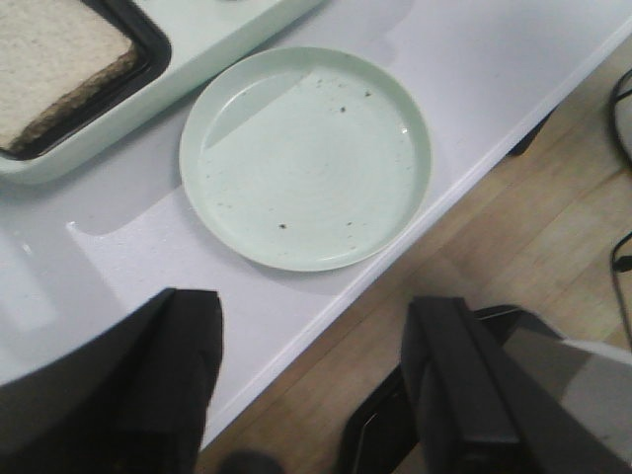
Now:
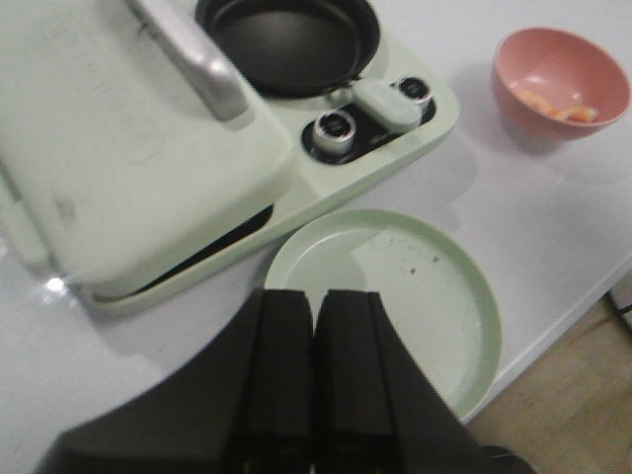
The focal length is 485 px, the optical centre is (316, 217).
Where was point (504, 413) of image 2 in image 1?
[513, 273]
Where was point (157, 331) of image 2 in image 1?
[85, 198]
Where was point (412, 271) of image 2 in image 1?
[342, 109]
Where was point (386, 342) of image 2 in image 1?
on the gripper
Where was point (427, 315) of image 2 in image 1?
[359, 151]
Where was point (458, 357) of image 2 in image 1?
[391, 188]
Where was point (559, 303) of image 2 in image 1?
[504, 123]
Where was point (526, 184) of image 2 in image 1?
[473, 1]
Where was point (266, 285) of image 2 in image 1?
[184, 140]
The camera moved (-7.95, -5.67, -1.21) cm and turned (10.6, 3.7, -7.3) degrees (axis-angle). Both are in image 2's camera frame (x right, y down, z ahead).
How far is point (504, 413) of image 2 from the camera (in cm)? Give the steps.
Same point in image 1: (513, 273)
Lens distortion: small
Without the rotation = (513, 273) rotated by (-10.6, -3.7, 7.3) degrees = (471, 388)
Disparity in x = 471 - 504 = -33 px
Pixels from centre = 471 - 316 = 155 px
Depth = (focal length × move right - pixels from centre × move ahead) / disparity = (485 × (-7.95) - 155 × (-1.21)) / (-33) = (-3855.75 - (-187.55)) / (-33) = -3668.2 / (-33) = 111.2 cm
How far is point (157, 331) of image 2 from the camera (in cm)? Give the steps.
Same point in image 1: (85, 198)
Lens distortion: small
Without the rotation = (85, 198) rotated by (-10.6, -3.7, 7.3) degrees = (43, 256)
Disparity in x = 43 - 157 = -114 px
Pixels from centre = 43 - 316 = -273 px
Depth = (focal length × move right - pixels from centre × move ahead) / disparity = (485 × (-7.95) - (-273) × (-1.21)) / (-114) = (-3855.75 - 330.33) / (-114) = -4186.08 / (-114) = 36.7 cm
